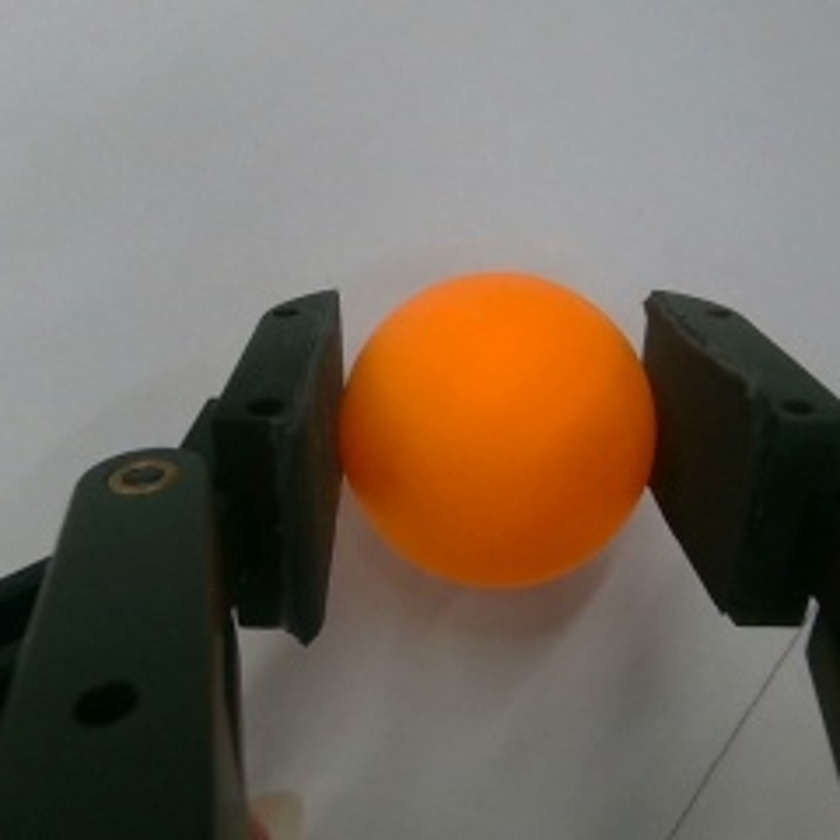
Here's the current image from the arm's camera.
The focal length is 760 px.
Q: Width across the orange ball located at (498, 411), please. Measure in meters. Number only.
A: 0.036
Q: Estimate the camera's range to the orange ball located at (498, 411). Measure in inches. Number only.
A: 3.0
